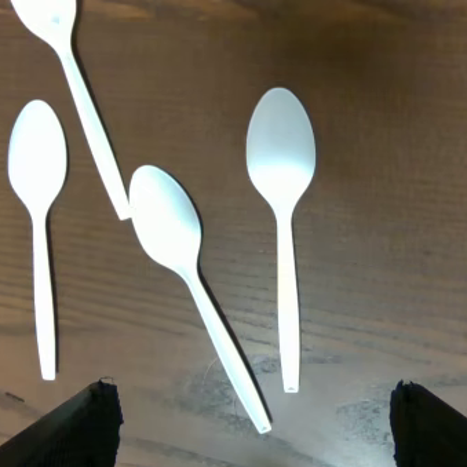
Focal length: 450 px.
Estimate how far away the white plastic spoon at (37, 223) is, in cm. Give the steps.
Real span ≈ 14.9 cm
Endpoints: (37, 101), (37, 346)
Span in pixels = 346 - 101 = 245 px
Depth = focal length × real span / span in pixels = 450 × 14.9 / 245 = 27.4 cm
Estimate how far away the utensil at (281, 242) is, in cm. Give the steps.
Real span ≈ 14.6 cm
Endpoints: (281, 88), (281, 351)
Span in pixels = 351 - 88 = 263 px
Depth = focal length × real span / span in pixels = 450 × 14.6 / 263 = 25.0 cm
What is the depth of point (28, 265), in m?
0.274
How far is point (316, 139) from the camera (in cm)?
24.2
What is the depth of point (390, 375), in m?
0.250
